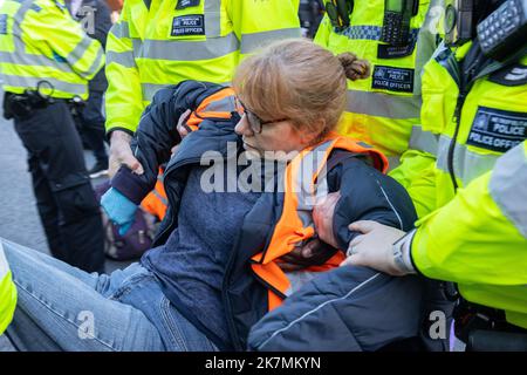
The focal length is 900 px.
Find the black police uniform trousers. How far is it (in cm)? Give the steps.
Location: (63, 186)
Edge pixels: (41, 109), (88, 271)
Size in pixels = sqrt((88 - 41)^2 + (271 - 109)^2) = 169 px
Real size: about 69.5 cm
Distance = focal length * real size / size in pixels = 900 * 69.5 / 169 = 370.1 cm
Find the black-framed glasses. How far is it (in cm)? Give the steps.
Location: (257, 120)
Edge pixels: (238, 101), (288, 120)
Size in pixels = sqrt((288 - 238)^2 + (120 - 101)^2) = 53 px
Real size: about 14.3 cm
Distance = focal length * real size / size in pixels = 900 * 14.3 / 53 = 242.8 cm
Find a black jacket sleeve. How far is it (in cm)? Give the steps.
Location: (159, 135)
Edge pixels: (124, 195), (192, 81)
Size in pixels = sqrt((192 - 124)^2 + (195 - 81)^2) = 133 px
Real size: about 41.0 cm
Distance = focal length * real size / size in pixels = 900 * 41.0 / 133 = 277.4 cm
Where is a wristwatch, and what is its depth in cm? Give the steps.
Location: (404, 253)
Edge pixels: (403, 236), (404, 272)
Size in pixels = sqrt((404 - 403)^2 + (272 - 236)^2) = 36 px
Real size: about 8.1 cm
Distance = focal length * real size / size in pixels = 900 * 8.1 / 36 = 202.5 cm
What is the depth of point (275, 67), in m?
2.355
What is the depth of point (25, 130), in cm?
369.2
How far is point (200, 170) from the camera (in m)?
2.502
